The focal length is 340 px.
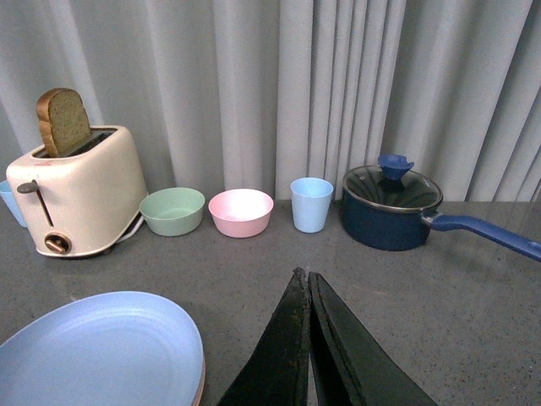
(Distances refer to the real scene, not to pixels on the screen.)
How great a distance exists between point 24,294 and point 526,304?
2.333ft

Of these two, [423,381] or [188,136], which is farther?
[188,136]

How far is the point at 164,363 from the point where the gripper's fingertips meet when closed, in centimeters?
33.3

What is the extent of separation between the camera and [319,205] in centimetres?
57.9

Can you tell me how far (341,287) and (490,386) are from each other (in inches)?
8.04

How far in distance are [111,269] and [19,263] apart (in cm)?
15.1

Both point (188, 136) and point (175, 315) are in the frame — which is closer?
point (175, 315)

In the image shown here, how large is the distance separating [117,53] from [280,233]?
0.436 m

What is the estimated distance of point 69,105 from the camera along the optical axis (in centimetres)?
54.6

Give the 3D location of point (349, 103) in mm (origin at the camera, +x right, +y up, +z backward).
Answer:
(142, 186, -604)

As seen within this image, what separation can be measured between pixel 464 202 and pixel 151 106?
67.6cm

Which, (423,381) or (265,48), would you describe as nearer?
(423,381)

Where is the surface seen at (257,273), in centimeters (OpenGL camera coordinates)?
(-2.1, -10.2, -51.9)

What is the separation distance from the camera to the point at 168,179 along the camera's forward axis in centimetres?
72.5

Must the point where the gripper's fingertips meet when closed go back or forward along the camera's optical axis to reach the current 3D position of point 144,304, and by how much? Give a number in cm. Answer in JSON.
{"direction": "forward", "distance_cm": 31.7}

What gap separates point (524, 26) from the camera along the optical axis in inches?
21.69

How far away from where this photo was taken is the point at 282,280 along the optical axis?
50.8cm

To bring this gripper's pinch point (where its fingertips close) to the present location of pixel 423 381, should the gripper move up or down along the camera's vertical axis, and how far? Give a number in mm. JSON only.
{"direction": "down", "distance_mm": 170}

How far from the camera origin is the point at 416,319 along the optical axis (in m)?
0.444

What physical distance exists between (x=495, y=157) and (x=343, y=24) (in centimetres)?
40.7

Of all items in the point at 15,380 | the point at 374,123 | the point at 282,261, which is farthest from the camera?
the point at 374,123

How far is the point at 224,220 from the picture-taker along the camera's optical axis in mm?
571

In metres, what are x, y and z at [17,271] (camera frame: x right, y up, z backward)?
(-0.390, -0.100, -0.512)

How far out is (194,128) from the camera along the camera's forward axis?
25.59 inches

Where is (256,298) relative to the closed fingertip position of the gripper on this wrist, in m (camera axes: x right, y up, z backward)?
(-0.028, -0.106, -0.374)

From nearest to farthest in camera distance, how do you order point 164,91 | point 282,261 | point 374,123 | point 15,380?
1. point 15,380
2. point 282,261
3. point 164,91
4. point 374,123

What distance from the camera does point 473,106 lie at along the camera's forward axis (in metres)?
0.615
